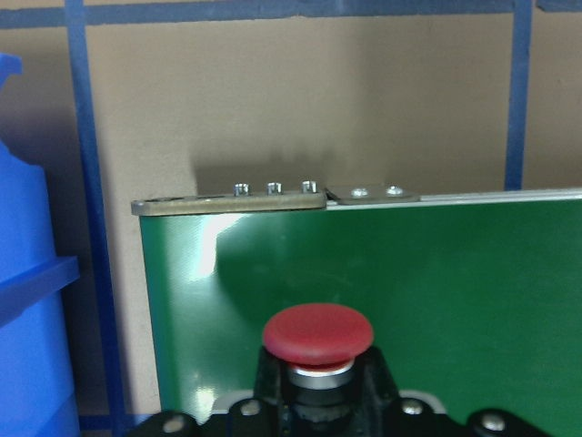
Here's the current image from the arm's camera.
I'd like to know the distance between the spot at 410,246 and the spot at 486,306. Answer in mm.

43 mm.

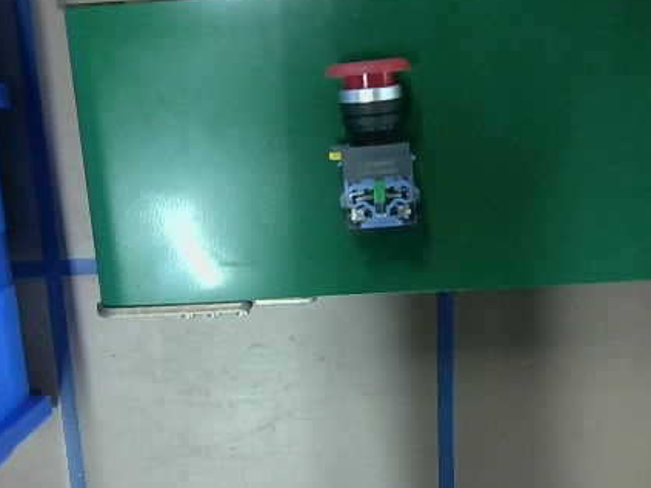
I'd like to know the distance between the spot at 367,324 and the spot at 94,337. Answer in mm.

170 mm.

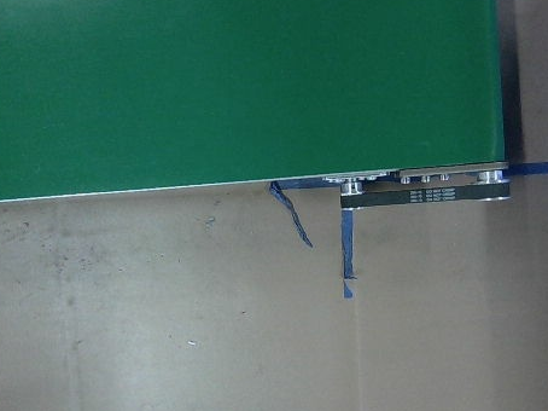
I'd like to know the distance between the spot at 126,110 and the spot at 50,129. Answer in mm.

58 mm.

